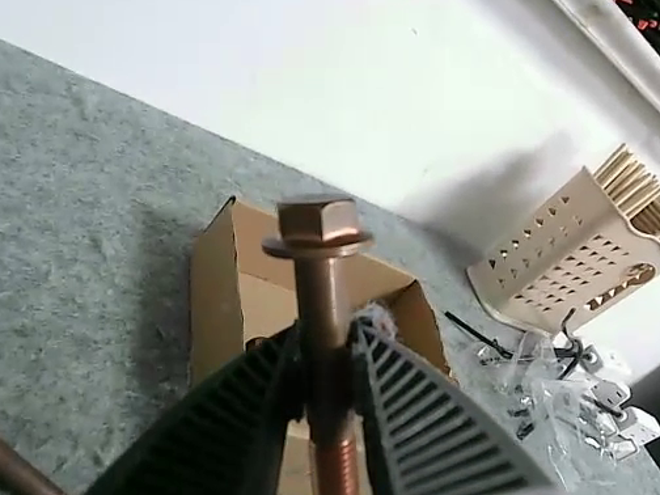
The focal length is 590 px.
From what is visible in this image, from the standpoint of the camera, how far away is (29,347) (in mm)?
251

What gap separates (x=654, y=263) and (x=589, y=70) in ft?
0.591

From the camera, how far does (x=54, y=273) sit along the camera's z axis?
0.286m

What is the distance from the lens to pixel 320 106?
1.587 ft

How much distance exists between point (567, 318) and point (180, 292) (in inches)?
15.49

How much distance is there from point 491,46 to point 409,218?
18.6 cm

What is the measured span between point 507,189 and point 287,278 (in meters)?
0.313

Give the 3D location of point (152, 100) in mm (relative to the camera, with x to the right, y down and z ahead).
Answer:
(-131, -109, 444)

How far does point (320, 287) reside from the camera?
107 millimetres

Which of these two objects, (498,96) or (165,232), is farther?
(498,96)

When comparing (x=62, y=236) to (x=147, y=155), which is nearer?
(x=62, y=236)

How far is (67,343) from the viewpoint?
263 mm

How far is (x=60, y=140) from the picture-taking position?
35.5cm

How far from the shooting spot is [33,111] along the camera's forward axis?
35.7 cm

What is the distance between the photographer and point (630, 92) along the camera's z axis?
548 mm

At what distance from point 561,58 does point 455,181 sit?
143mm

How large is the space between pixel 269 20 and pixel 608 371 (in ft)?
1.332

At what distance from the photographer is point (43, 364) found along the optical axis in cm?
25.0

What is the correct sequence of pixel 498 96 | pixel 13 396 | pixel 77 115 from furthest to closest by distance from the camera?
pixel 498 96 > pixel 77 115 > pixel 13 396

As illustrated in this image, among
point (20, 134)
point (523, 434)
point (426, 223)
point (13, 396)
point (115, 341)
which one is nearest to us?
point (13, 396)

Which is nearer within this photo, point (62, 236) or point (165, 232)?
point (62, 236)

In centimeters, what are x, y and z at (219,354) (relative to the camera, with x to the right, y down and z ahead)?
(-5.1, 5.0, 27.5)

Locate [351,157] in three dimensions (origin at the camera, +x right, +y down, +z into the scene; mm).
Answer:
(19, -80, 529)
